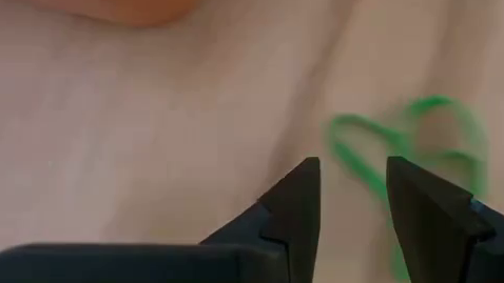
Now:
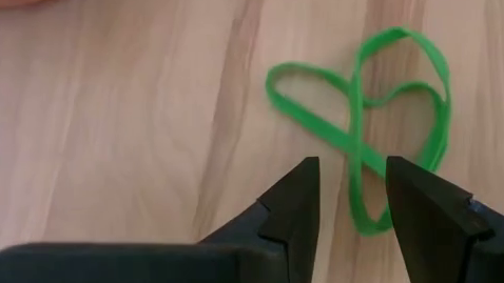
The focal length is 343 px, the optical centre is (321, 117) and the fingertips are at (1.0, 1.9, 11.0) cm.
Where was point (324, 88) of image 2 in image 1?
[376, 139]
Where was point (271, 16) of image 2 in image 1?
[341, 71]
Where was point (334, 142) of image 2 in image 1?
[376, 186]
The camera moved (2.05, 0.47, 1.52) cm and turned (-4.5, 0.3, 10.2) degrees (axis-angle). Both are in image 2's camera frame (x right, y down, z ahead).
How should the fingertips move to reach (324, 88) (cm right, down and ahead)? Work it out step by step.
In image 1: (376, 139)
Lens distortion: small
Corrected for the turn = (376, 139) rotated by (4.5, -0.3, -10.2) degrees = (375, 102)
Shift in x = 375 − 324 = 51 px
Pixels from centre = 375 − 321 = 54 px
Depth = (focal length × move right − pixels from centre × move ahead) ÷ shift = (343 × 2.05 − 54 × 1.52) ÷ 51 = (703.15 − 82.08) ÷ 51 = 621.07 ÷ 51 = 12.2 cm
Right of the camera = (x − centre x) × depth ÷ focal length = (324 − 321) × 12.2 ÷ 343 = 0.1 cm
Down from the camera = (y − centre y) × depth ÷ focal length = (88 − 117) × 12.2 ÷ 343 = -1.0 cm
From the fingertips = (right, down, depth) − fingertips = (0.1, -1.0, 12.2) − (1.0, 1.9, 11.0) = (-0.9, -2.9, 1.2) cm
Between the fingers? no
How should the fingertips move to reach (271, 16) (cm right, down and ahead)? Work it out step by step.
In image 1: (341, 71)
Lens distortion: small
Corrected for the turn = (341, 71) rotated by (4.5, -0.3, -10.2) degrees = (328, 41)
Shift in x = 328 − 271 = 57 px
Pixels from centre = 328 − 321 = 7 px
Depth = (focal length × move right − pixels from centre × move ahead) ÷ shift = (343 × 2.05 − 7 × 1.52) ÷ 57 = (703.15 − 10.64) ÷ 57 = 692.51 ÷ 57 = 12.1 cm
Right of the camera = (x − centre x) × depth ÷ focal length = (271 − 321) × 12.1 ÷ 343 = -1.8 cm
Down from the camera = (y − centre y) × depth ÷ focal length = (16 − 117) × 12.1 ÷ 343 = -3.6 cm
From the fingertips = (right, down, depth) − fingertips = (-1.8, -3.6, 12.1) − (1.0, 1.9, 11.0) = (-2.8, -5.5, 1.1) cm
Between the fingers? no
